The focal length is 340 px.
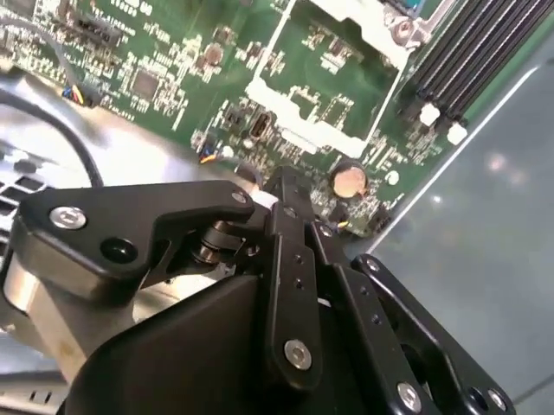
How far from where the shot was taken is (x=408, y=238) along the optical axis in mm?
222

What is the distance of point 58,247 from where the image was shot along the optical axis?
0.198ft

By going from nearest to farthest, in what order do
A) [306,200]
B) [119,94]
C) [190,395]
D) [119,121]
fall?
[190,395] < [306,200] < [119,94] < [119,121]

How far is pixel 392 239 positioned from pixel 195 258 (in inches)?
6.05

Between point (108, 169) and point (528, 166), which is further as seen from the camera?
point (108, 169)

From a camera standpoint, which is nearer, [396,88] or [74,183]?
[396,88]

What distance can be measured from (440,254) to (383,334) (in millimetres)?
176

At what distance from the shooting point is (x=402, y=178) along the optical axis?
0.208 metres

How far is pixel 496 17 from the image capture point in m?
0.164

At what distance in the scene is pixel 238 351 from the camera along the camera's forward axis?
0.067 m

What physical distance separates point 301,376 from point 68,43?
0.583 feet

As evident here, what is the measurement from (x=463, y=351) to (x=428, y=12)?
149 mm

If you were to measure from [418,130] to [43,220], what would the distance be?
0.607ft

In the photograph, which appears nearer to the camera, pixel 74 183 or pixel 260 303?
pixel 260 303

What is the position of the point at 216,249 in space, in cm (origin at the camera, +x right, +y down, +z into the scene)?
(-1.8, 1.3, 10.4)

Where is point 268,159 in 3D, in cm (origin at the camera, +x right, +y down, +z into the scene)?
(-0.4, -2.7, 19.6)

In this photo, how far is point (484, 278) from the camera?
0.828 ft

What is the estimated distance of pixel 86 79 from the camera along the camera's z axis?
16.7 centimetres

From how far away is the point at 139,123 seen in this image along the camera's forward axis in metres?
0.180

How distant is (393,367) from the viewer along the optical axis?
0.072 metres

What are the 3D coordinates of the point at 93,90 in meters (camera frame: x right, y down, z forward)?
(-0.091, -0.058, 0.168)

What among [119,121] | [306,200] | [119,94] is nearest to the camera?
[306,200]

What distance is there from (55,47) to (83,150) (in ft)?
0.178
